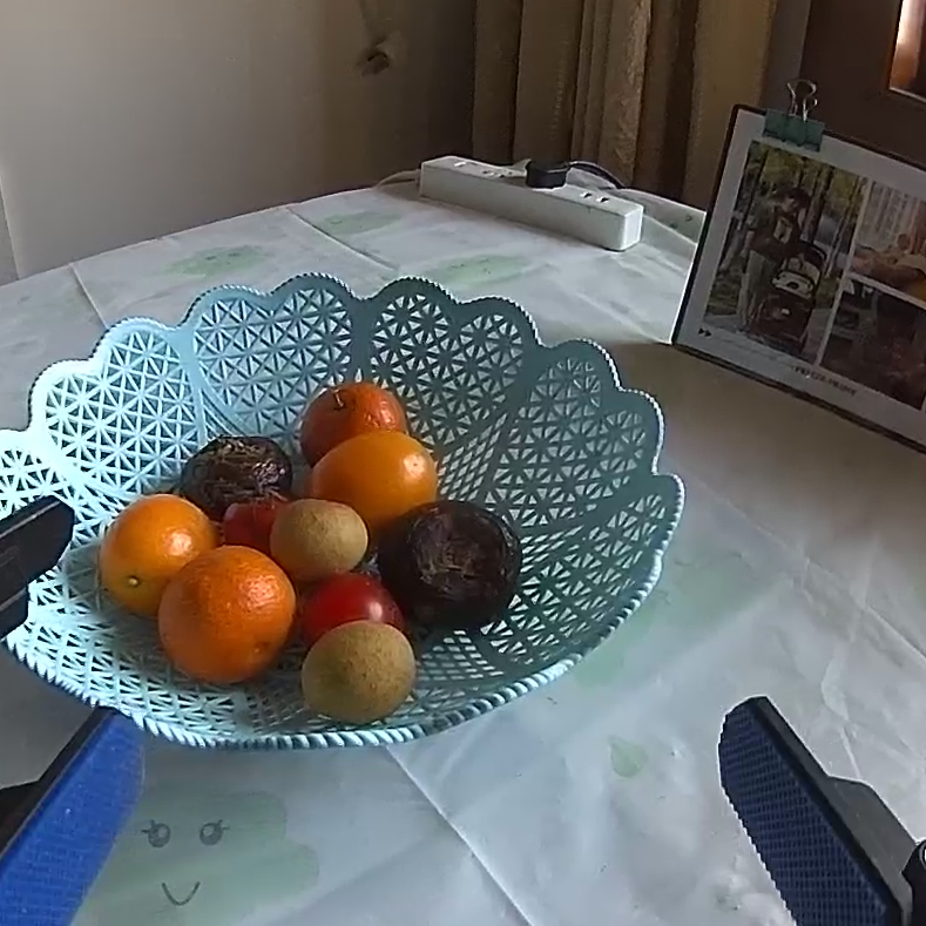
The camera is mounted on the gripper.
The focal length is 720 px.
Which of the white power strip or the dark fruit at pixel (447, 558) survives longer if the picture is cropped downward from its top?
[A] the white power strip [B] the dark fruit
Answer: B
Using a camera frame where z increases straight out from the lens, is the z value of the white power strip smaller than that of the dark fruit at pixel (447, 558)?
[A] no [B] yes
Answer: A
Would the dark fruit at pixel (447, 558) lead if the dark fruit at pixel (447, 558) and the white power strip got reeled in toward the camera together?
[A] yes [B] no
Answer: A
